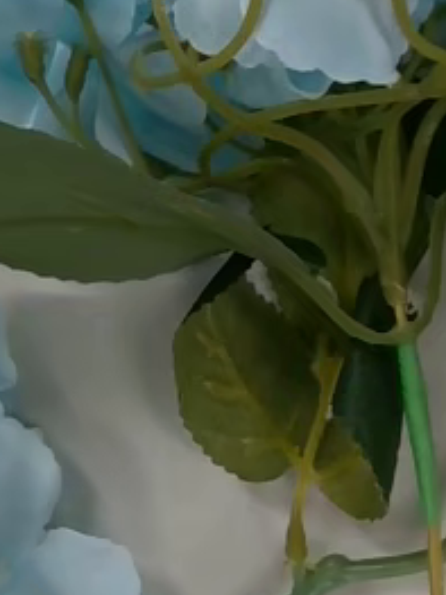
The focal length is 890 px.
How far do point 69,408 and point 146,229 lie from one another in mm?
67

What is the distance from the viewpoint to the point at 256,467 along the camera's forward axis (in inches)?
7.04

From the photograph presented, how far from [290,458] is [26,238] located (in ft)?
0.217

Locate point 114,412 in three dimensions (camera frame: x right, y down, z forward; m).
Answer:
(-0.025, 0.027, 0.206)

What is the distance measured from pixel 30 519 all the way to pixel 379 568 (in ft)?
0.248

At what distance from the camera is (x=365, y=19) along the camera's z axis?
10.5cm

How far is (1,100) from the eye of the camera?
16.1 centimetres

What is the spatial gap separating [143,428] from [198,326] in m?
0.038

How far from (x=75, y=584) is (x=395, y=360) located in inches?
3.44

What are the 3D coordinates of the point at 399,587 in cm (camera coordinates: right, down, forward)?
(3.8, 6.2, 18.5)

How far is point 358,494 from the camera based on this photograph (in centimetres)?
16.2

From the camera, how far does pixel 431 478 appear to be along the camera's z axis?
0.157 meters

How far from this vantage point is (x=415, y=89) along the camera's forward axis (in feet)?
0.402

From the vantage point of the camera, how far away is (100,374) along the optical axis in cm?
20.8

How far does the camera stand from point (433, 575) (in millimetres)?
168

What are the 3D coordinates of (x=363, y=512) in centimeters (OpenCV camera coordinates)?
(2.6, 4.0, 16.3)

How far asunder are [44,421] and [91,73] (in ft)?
0.307

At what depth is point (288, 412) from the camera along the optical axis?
0.580 feet
